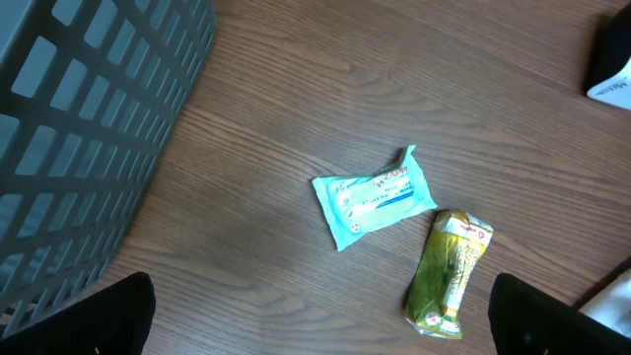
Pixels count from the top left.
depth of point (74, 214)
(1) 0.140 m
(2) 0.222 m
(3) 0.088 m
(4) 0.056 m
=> 2
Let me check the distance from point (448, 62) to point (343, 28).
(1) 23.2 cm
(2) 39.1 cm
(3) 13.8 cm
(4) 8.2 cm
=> 3
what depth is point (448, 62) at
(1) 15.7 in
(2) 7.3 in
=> 1
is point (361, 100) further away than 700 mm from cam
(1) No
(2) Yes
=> 1
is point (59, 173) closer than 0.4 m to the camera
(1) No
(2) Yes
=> 2
